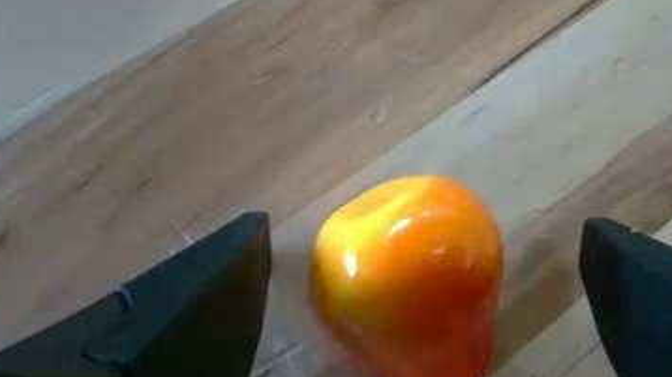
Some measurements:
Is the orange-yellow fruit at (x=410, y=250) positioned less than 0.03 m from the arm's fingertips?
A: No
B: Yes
B
